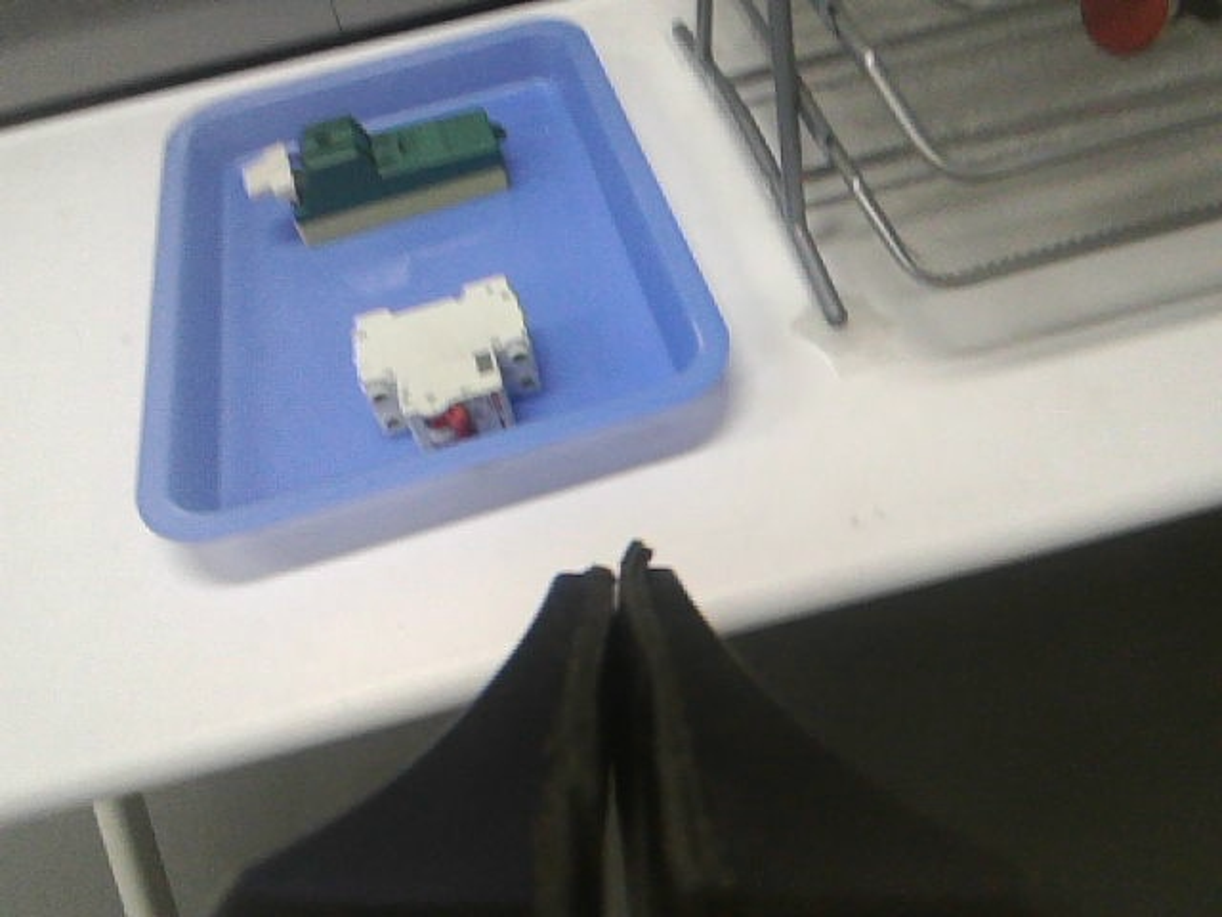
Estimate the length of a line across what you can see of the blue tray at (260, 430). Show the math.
Physical size: about 25.9 cm
Opposite edges: (152, 341), (667, 207)
Size in pixels = sqrt((667 - 152)^2 + (341 - 207)^2) = 532 px
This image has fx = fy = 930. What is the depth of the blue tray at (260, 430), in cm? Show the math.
Depth = focal length * physical size / size in pixels = 930 * 25.9 / 532 = 45.3 cm
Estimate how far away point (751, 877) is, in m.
0.06
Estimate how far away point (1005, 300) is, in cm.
43.2
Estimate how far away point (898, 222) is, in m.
0.46
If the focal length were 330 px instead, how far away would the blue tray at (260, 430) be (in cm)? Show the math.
Depth = focal length * physical size / size in pixels = 330 * 25.9 / 532 = 16.1 cm
